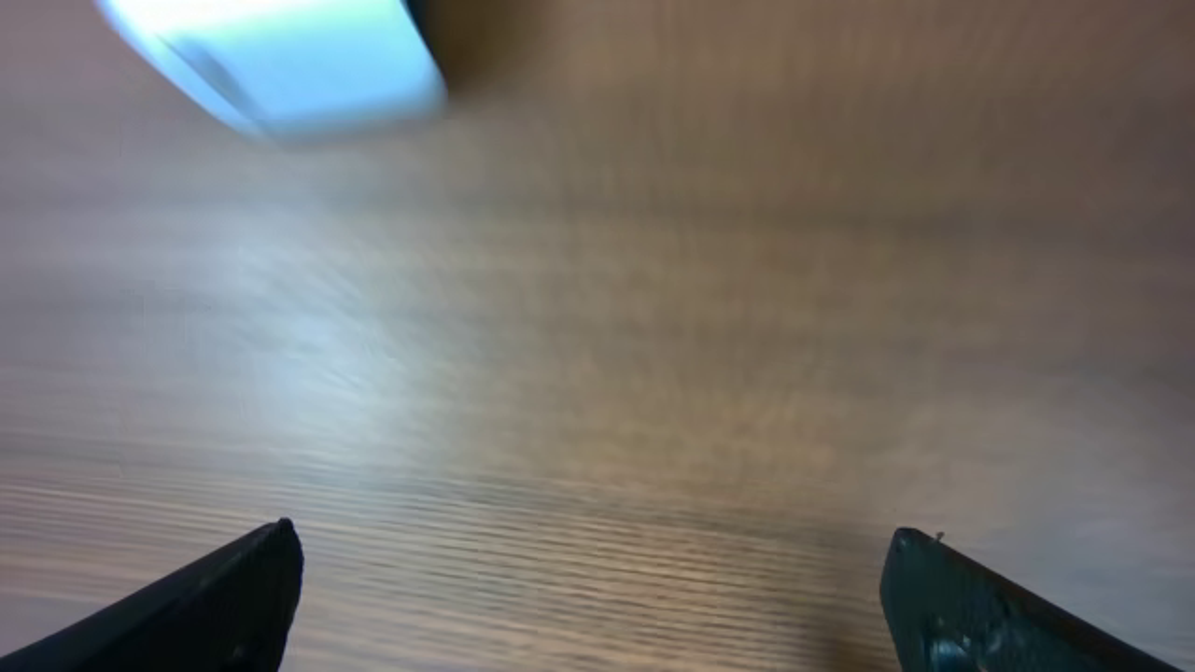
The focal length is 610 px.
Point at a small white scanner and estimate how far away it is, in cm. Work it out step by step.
Pixel: (295, 66)
Edges: (157, 68), (435, 68)
Size in the image = 435 - 157 = 278 px
True size ≈ 9.1 cm
Distance = focal length · true size / size in the image = 610 · 9.1 / 278 = 20.0 cm
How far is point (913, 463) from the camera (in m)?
0.192
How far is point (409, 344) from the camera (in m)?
0.224
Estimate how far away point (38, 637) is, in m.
0.231
